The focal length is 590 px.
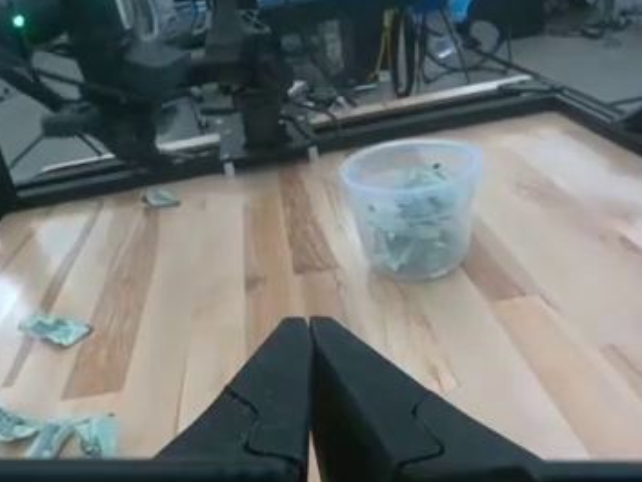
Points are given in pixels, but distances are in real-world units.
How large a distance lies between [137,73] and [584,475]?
1.932 ft

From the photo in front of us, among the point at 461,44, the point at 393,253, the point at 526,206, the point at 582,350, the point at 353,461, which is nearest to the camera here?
the point at 353,461

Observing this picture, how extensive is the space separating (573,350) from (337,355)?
343 mm

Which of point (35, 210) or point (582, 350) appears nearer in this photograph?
point (582, 350)

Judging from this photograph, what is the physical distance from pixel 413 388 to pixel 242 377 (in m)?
0.02

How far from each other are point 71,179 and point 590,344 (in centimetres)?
65.8

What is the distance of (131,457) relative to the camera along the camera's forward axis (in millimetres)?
345

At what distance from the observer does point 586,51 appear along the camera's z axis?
160.78 inches

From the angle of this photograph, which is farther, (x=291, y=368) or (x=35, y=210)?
(x=35, y=210)

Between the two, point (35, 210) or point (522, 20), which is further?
point (522, 20)

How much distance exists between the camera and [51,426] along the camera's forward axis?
0.37 m

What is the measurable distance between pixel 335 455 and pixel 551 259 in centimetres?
43.4

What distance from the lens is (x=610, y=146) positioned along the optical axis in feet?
2.15

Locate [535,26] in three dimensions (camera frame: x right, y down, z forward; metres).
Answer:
(1.507, -1.528, 4.378)

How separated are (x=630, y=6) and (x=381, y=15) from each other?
3834 mm

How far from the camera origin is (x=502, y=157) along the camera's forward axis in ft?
2.21

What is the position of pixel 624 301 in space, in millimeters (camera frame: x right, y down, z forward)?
(204, 41, 425)

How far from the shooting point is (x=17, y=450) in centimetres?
35.8

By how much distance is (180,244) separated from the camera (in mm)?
589

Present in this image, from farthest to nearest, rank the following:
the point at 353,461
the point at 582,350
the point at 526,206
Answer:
1. the point at 526,206
2. the point at 582,350
3. the point at 353,461

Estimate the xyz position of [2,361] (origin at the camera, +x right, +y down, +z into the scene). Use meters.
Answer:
(-0.257, 0.097, 0.448)

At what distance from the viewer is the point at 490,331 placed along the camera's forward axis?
16.31 inches

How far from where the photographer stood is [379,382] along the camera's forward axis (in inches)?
3.07
